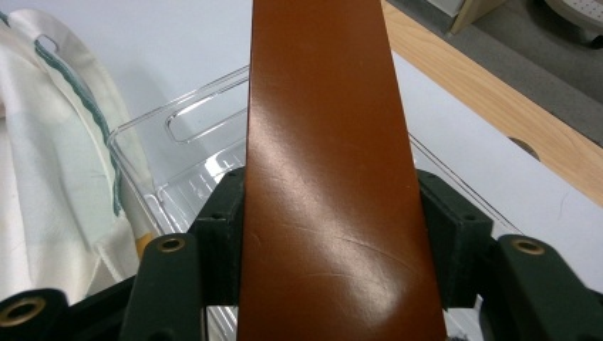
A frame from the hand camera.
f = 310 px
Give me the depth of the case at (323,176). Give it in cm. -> around 8.9 centimeters
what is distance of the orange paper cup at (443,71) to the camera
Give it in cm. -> no orange paper cup in view
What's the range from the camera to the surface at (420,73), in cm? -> around 33.2 centimeters
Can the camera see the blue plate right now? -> no
